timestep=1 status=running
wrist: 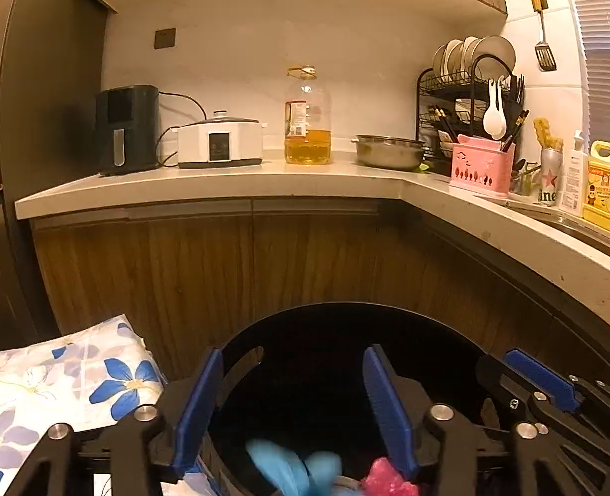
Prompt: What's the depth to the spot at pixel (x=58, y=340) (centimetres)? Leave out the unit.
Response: 34.4

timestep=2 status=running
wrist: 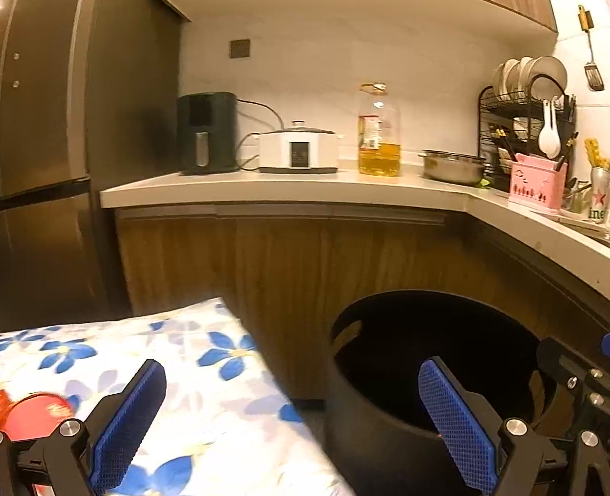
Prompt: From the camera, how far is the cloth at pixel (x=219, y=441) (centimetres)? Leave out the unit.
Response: 22.1

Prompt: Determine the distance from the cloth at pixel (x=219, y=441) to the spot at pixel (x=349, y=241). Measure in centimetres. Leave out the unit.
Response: 60.6

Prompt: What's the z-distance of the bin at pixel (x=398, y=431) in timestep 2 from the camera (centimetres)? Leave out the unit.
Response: 16.0

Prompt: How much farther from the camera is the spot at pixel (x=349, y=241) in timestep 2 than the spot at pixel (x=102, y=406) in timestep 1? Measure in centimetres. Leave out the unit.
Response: 53.7

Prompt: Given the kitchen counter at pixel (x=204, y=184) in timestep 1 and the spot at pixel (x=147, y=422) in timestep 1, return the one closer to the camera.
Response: spot at pixel (x=147, y=422) in timestep 1

